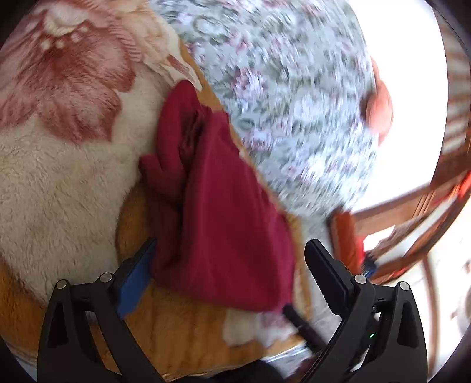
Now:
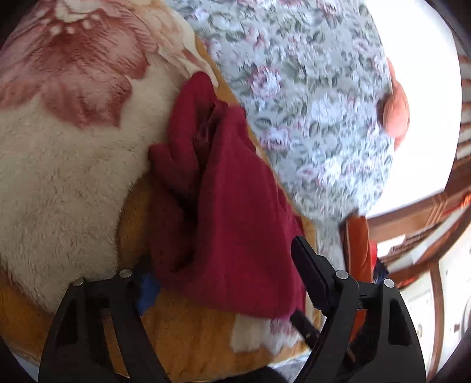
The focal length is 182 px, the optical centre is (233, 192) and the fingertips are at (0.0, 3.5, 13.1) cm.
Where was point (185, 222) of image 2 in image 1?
[175, 225]
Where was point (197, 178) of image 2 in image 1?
[183, 183]
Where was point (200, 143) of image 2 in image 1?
[185, 151]
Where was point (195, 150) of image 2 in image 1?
[181, 158]
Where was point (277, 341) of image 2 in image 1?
[269, 335]
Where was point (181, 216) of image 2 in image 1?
[174, 220]
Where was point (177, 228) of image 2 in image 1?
[171, 230]
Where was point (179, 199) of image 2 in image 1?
[171, 204]
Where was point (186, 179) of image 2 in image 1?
[174, 186]
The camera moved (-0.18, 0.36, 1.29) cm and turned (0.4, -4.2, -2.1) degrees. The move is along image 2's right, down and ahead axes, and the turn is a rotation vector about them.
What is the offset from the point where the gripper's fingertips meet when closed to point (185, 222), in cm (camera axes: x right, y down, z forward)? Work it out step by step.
Same point in image 1: (175, 225)
Lens distortion: small
With the camera's turn undone = (175, 225) rotated by (-0.4, 4.2, 2.1) degrees = (188, 224)
Disparity in x = 188 - 185 = 3 px, too small to triangulate
Estimated depth ≈ 11.8 cm
Right of the camera = (x - centre x) × depth / focal length = (185 - 233) × 11.8 / 182 = -3.1 cm
Down from the camera = (y - centre y) × depth / focal length = (222 - 192) × 11.8 / 182 = 1.9 cm
Offset = (right, down, depth) - fingertips = (-3.1, 1.9, 11.8) - (0.0, 3.5, 13.1) = (-3.1, -1.6, -1.3) cm
Is that point where the fingertips would close? maybe
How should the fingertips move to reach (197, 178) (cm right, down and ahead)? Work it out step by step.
Same point in image 1: (183, 183)
Lens distortion: small
With the camera's turn undone = (183, 183) rotated by (-0.4, 4.2, 2.1) degrees = (197, 183)
Disparity in y = 183 - 178 = 5 px, too small to triangulate
Estimated depth ≈ 12.1 cm
Right of the camera = (x - centre x) × depth / focal length = (197 - 233) × 12.1 / 182 = -2.4 cm
Down from the camera = (y - centre y) × depth / focal length = (178 - 192) × 12.1 / 182 = -0.9 cm
Offset = (right, down, depth) - fingertips = (-2.4, -0.9, 12.1) - (0.0, 3.5, 13.1) = (-2.4, -4.4, -1.0) cm
Is that point where the fingertips would close? no
